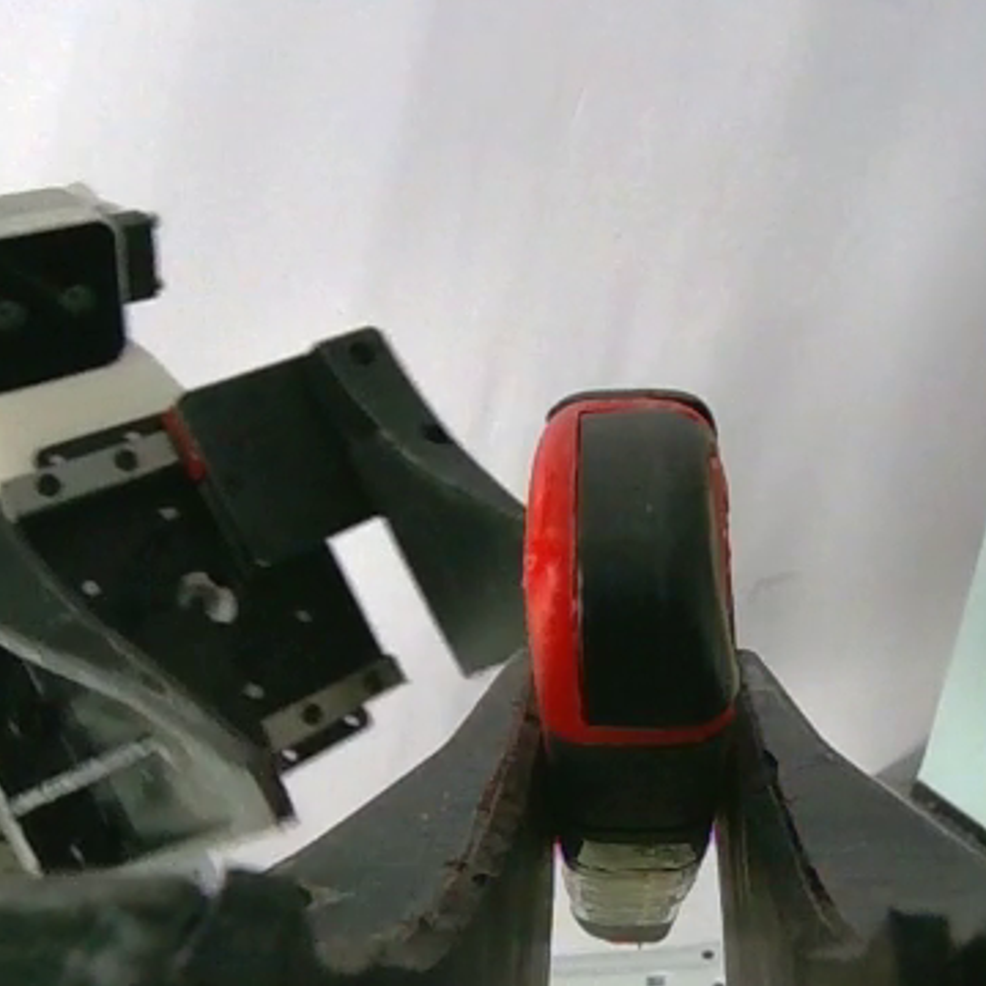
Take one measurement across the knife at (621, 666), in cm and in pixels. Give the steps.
Actual span ≈ 1.9 cm
Endpoints: (533, 673), (735, 659)
Apparent span = √((735 − 533)² + (673 − 659)²) = 202 px
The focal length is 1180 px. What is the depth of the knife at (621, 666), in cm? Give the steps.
Distance from the camera = focal length × actual span / apparent span = 1180 × 1.9 / 202 = 11.1 cm
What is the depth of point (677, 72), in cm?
79.9
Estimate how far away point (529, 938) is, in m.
0.102
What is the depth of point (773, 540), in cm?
84.3
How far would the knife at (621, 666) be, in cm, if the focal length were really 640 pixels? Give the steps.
Distance from the camera = focal length × actual span / apparent span = 640 × 1.9 / 202 = 6.0 cm
